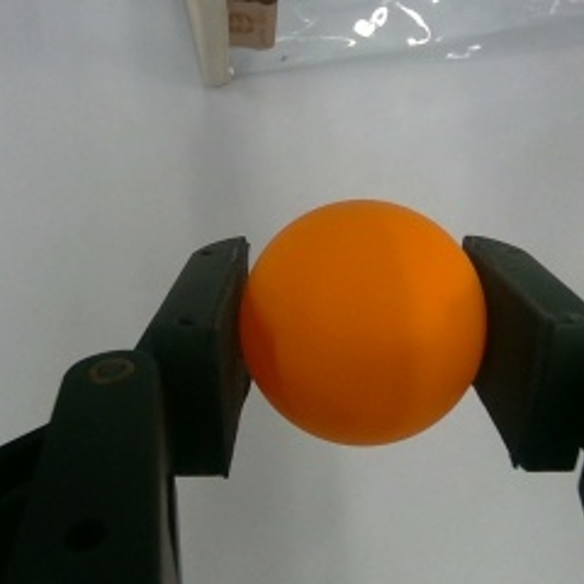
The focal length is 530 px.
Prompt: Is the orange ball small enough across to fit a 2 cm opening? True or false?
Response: false

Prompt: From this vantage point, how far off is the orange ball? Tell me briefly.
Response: 8.4 cm, roughly.

